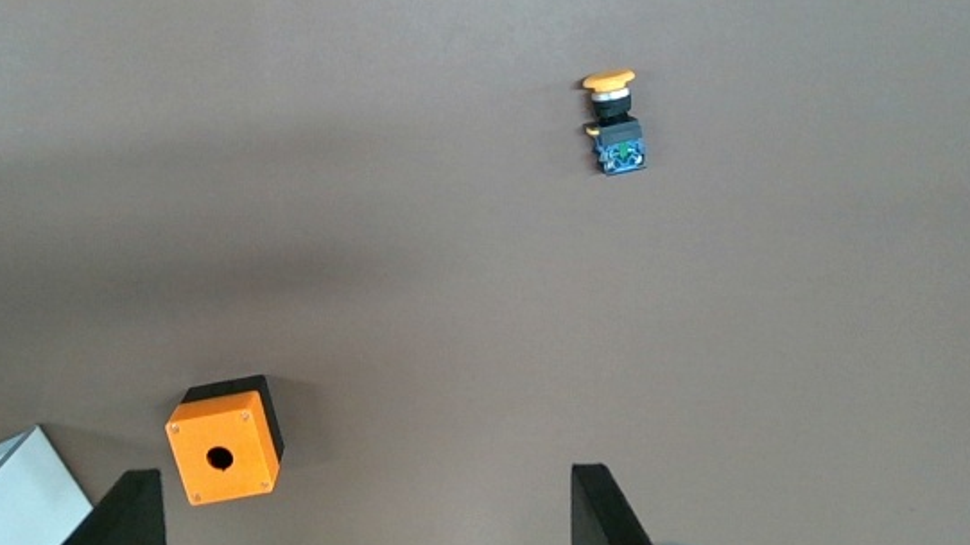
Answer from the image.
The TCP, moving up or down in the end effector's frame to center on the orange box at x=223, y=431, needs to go 15 cm down.
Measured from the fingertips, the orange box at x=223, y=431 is 43 cm away.
